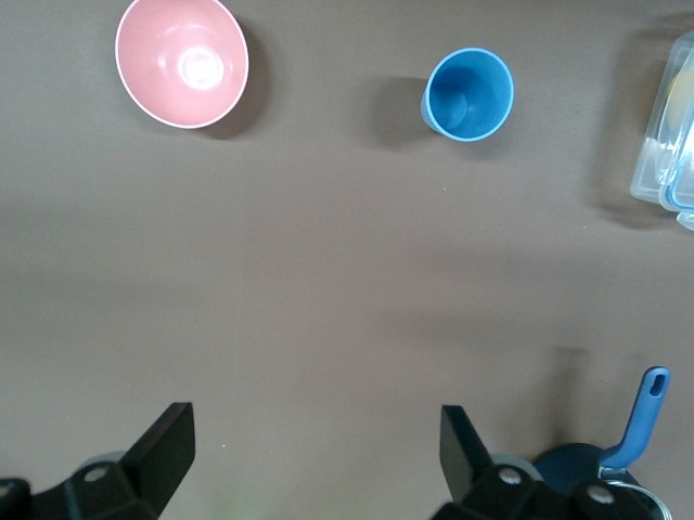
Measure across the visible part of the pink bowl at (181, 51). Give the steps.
True span ~ 13.5 cm
Edge pixels: (117, 64), (247, 64)
Apparent span = 247 - 117 = 130 px
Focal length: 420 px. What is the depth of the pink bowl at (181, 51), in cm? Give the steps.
Depth = focal length * true span / apparent span = 420 * 13.5 / 130 = 43.6 cm
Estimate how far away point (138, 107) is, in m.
0.49
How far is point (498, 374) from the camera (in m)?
0.59
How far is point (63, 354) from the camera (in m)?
0.57
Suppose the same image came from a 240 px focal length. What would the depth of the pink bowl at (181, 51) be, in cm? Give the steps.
Depth = focal length * true span / apparent span = 240 * 13.5 / 130 = 24.9 cm
